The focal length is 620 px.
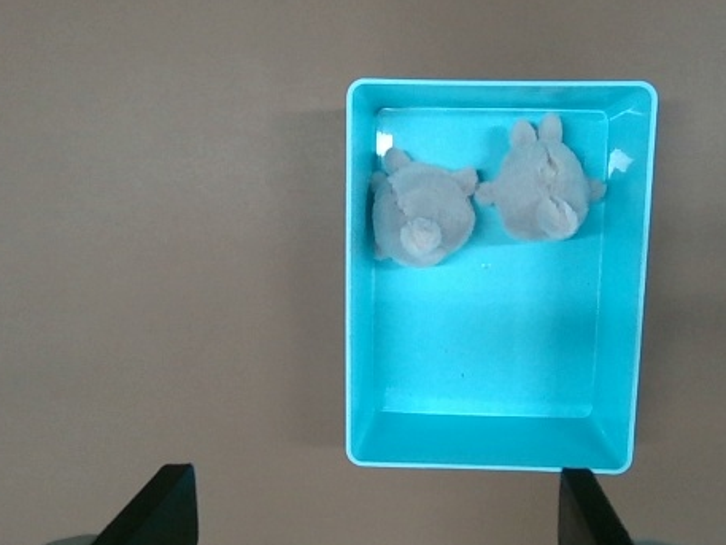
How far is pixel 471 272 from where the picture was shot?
595 mm

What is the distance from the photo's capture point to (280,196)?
60.6 centimetres

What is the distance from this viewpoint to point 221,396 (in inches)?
25.24

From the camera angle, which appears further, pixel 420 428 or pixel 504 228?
pixel 420 428

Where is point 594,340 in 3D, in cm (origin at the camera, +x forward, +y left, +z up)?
(58.9, -22.8, -6.7)

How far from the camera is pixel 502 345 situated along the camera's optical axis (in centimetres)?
60.1

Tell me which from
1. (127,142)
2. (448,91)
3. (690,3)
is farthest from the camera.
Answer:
(127,142)

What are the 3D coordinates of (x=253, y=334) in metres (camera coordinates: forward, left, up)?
(0.628, 0.108, -0.062)

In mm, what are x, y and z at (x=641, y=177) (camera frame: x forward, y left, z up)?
(484, -227, 78)

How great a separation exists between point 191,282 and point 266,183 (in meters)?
0.12

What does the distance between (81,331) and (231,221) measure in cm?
19.4

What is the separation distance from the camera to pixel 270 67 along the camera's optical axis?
1.936 feet

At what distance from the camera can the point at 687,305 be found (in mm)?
572

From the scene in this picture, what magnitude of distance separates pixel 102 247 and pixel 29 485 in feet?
0.89

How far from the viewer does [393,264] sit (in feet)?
1.98

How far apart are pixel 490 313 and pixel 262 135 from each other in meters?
0.28

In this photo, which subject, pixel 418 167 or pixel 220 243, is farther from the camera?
pixel 220 243

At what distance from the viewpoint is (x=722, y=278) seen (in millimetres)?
564

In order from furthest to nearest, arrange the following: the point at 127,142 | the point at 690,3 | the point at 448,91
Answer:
the point at 127,142 → the point at 690,3 → the point at 448,91

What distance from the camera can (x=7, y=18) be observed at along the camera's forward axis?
0.61m

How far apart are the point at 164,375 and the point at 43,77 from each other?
1.029 feet

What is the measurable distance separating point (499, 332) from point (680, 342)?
0.18m

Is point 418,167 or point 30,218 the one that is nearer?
point 418,167
